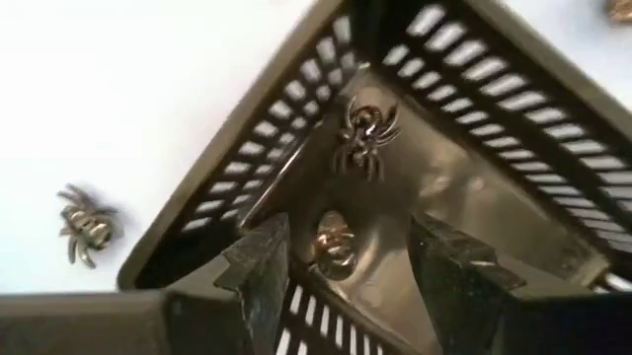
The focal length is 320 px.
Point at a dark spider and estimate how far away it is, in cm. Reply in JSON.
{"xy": [369, 131], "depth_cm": 12.8}
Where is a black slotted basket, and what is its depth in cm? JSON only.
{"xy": [444, 48], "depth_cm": 9.1}
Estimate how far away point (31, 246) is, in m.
0.135
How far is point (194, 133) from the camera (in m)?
0.130
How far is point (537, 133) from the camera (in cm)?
9.5
